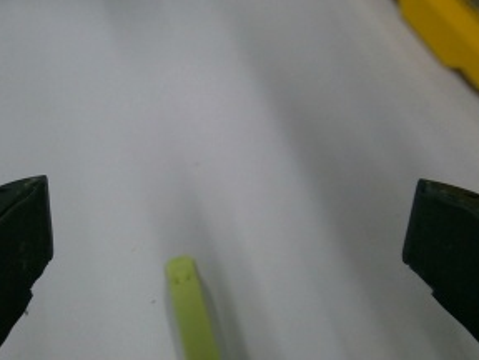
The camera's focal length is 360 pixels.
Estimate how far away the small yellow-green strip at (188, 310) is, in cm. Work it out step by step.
Actual size ≈ 1.4 cm
Edge pixels: (174, 314), (206, 305)
Apparent size = sqrt((206 - 174)^2 + (314 - 305)^2) = 33 px
Depth = focal length * actual size / apparent size = 360 * 1.4 / 33 = 15.3 cm
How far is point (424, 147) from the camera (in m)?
0.192
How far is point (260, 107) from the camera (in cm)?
21.2
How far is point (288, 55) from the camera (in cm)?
23.0
